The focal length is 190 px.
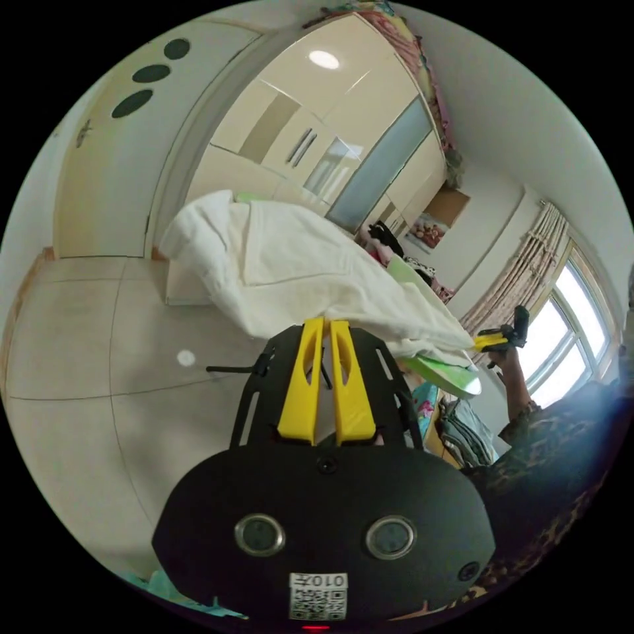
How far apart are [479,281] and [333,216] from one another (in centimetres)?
222.4

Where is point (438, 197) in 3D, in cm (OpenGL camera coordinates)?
(189.7, 200.3, -218.8)

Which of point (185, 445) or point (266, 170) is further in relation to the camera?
point (266, 170)

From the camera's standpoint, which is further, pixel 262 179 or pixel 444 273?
pixel 444 273

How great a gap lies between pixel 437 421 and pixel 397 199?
2118 millimetres

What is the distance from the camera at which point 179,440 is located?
600mm

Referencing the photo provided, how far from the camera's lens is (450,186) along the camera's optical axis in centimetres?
198.5

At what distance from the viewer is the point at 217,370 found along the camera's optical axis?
36.98 inches

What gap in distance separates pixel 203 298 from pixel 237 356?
512 mm

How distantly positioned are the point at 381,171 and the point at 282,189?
98.9 cm

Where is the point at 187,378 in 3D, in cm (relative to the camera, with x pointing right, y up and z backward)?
(-70.5, -29.5, -82.9)

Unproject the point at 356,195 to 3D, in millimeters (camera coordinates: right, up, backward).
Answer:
(323, 1106, -1371)

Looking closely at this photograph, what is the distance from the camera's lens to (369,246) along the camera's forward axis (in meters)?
1.693

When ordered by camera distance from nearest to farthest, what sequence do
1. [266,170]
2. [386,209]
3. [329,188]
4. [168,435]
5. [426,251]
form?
[168,435], [266,170], [329,188], [386,209], [426,251]

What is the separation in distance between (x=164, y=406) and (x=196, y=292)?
2.565ft

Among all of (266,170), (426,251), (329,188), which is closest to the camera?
(266,170)

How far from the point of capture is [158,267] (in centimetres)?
114.8

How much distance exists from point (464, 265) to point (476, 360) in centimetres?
135.5

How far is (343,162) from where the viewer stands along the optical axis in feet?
3.437

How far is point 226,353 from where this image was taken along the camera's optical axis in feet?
3.605

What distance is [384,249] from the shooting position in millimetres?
1602

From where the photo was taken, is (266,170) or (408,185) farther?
(408,185)

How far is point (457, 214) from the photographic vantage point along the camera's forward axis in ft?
6.843
